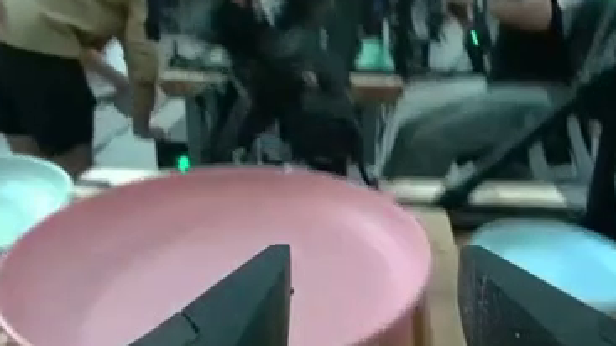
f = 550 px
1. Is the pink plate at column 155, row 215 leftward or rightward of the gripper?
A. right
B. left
B. left
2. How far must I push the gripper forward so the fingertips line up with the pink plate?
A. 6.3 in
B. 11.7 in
A. 6.3 in
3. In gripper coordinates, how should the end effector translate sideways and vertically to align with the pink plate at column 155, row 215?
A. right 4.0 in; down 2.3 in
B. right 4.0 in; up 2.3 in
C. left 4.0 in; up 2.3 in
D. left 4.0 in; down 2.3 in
D. left 4.0 in; down 2.3 in
